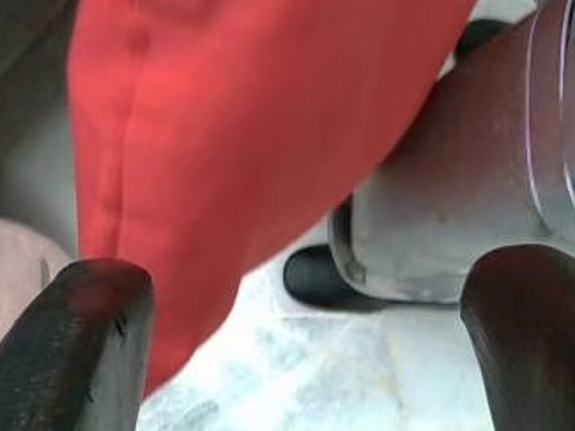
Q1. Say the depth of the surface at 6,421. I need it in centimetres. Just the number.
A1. 6.1

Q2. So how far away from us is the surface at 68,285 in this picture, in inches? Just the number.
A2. 3.5

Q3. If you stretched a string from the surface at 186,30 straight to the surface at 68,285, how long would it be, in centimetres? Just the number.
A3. 6.3

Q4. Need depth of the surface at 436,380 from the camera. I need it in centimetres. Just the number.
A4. 67.4

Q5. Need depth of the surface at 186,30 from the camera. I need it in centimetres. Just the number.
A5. 13.3

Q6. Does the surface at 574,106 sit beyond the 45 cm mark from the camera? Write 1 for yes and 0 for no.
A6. 0

